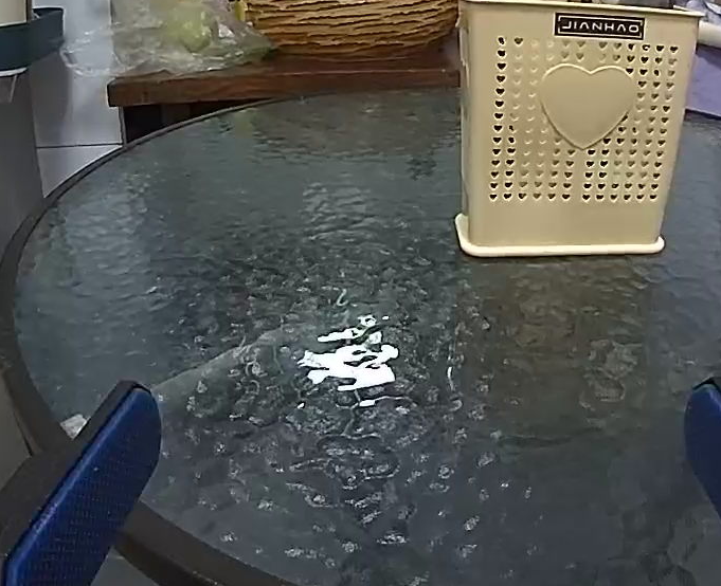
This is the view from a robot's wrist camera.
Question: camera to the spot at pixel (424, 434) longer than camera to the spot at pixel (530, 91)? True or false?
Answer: false

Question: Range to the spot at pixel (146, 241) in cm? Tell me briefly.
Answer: 42.2 cm.

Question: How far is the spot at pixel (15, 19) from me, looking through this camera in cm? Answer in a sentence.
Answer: The camera is 72.7 cm from the spot at pixel (15, 19).

